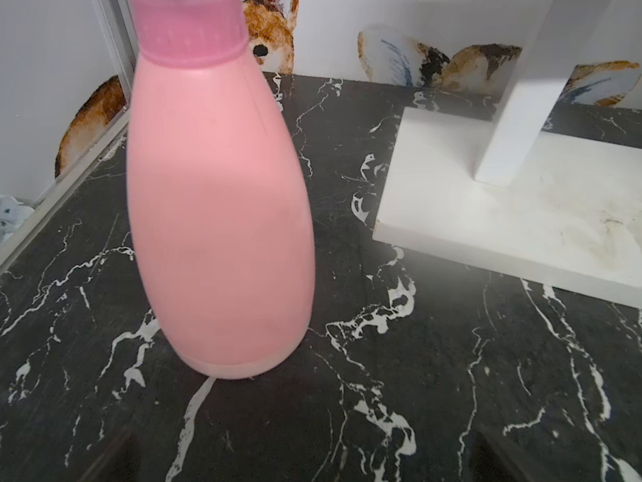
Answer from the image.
Prompt: Left of the end effector or right of it, where's the pink spray bottle? Tell me briefly.
Response: From what I can see, left.

Prompt: What move in the plane normal to the approach direction makes the tool tip face the white stand at (588,217) head-on? A rough figure will do. Tell me briefly.
Response: You'd go 19 centimeters right and 0 centimeters up.

Prompt: how much further does the gripper need to advance to be level with the pink spray bottle
A rough figure will do. Tell me briefly.
Response: Roughly 4 centimeters.

